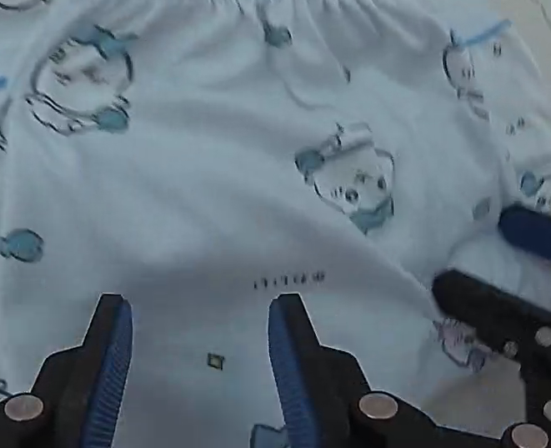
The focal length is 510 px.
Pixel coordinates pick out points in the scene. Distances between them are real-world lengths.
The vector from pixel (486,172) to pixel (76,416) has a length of 16.7cm.
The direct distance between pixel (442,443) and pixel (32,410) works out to 6.4cm.
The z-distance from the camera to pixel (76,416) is 7.4cm.
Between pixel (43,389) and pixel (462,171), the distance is 15.8cm.
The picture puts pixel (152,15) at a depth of 14.9cm.
